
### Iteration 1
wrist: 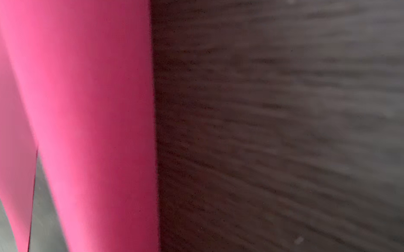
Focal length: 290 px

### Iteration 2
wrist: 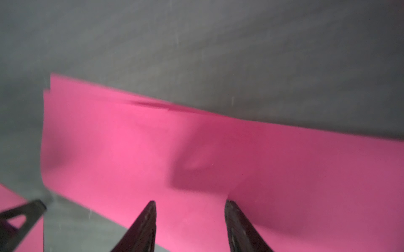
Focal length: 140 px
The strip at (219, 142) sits 9 centimeters from the camera.
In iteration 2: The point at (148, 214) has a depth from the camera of 8 centimeters.

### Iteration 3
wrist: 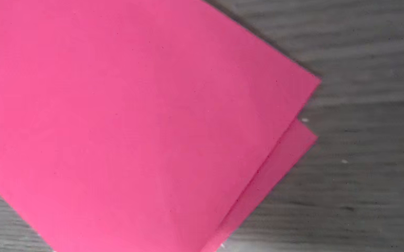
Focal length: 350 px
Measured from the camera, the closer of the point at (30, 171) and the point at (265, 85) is the point at (265, 85).
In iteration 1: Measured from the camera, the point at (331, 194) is 6 centimeters away.
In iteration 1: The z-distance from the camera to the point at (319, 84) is 6 centimeters.
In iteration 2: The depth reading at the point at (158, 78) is 10 centimeters.
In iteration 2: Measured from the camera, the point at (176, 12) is 9 centimeters away.
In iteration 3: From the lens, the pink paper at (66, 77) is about 14 centimeters away.
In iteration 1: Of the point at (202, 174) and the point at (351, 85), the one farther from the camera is the point at (202, 174).
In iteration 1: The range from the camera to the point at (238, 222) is 7 centimeters.
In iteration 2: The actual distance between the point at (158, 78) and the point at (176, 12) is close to 4 centimeters.
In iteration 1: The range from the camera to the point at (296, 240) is 6 centimeters.
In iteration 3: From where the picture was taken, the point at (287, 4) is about 12 centimeters away.
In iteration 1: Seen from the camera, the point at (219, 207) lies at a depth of 8 centimeters.
